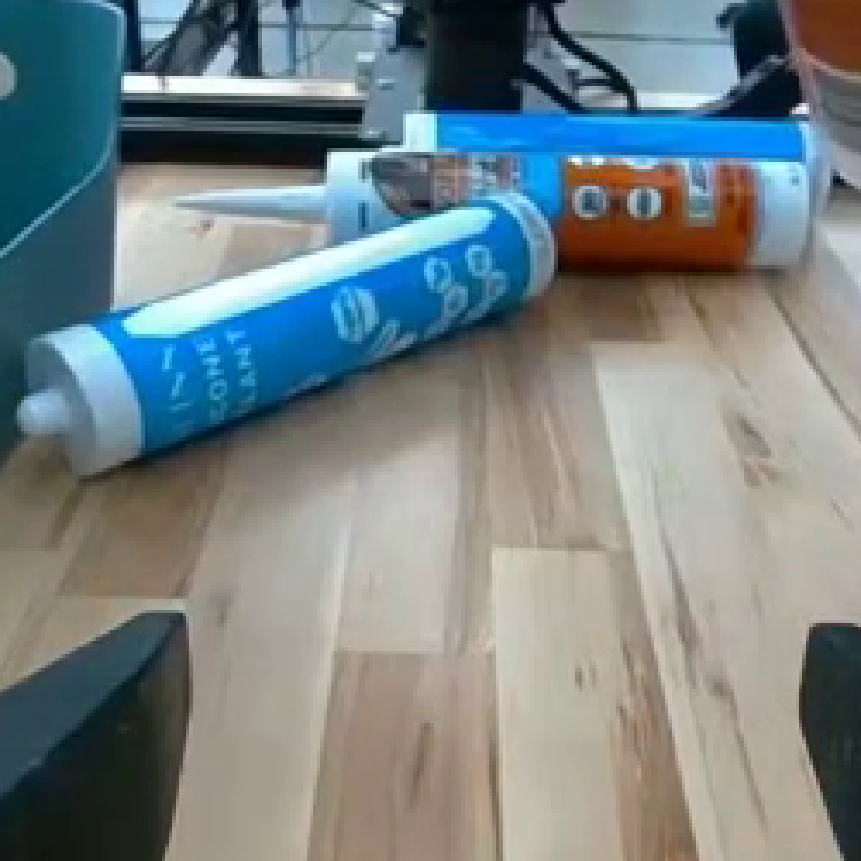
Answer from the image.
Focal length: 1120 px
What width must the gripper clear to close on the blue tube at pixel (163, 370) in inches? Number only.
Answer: 2
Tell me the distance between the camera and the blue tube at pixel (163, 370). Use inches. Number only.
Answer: 14
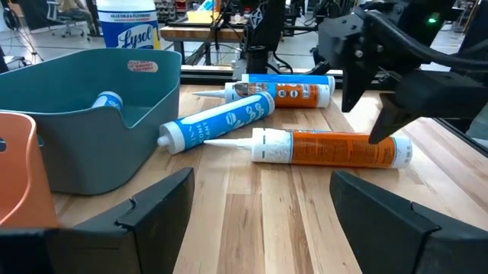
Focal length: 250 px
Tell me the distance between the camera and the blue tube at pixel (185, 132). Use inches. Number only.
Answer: 14
